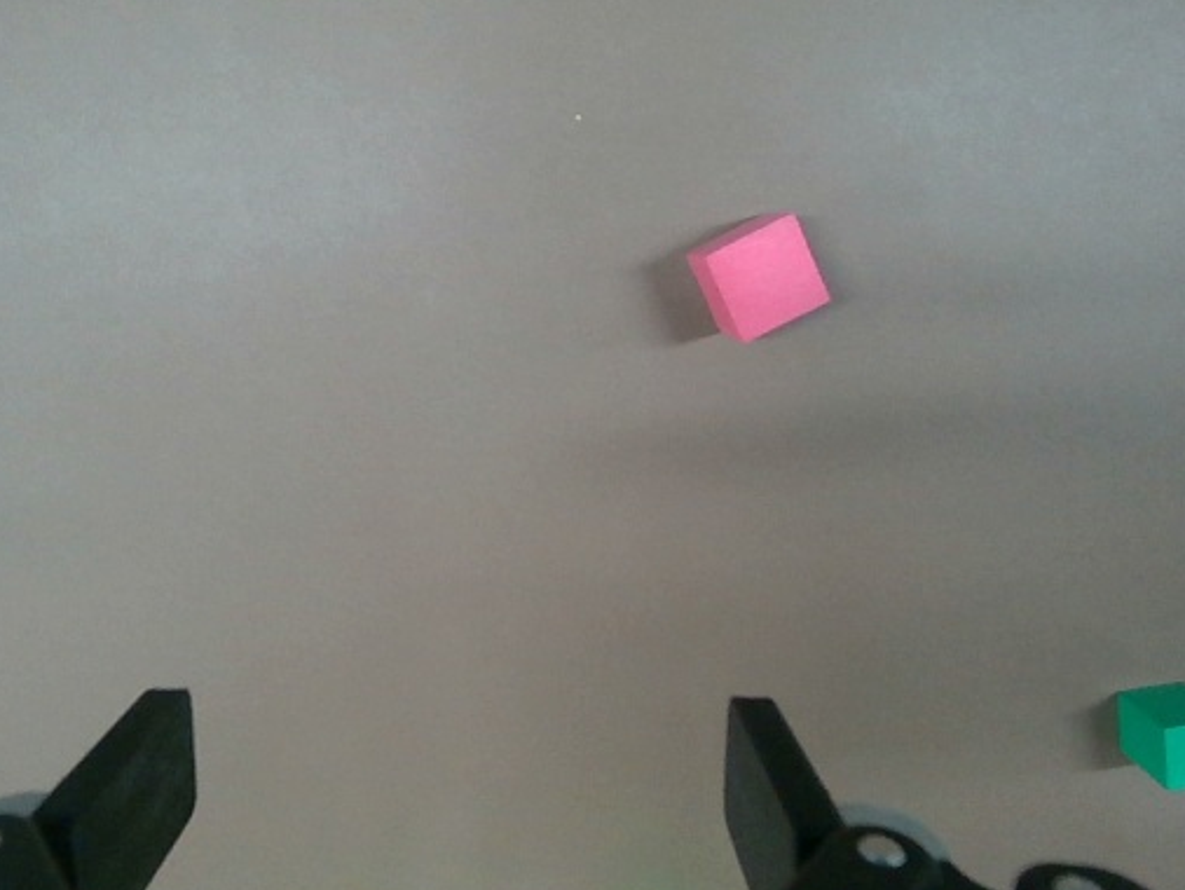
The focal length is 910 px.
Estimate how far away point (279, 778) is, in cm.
68.0
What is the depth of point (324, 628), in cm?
65.7
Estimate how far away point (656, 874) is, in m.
0.698
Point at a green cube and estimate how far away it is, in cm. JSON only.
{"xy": [1179, 734], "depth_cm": 61.8}
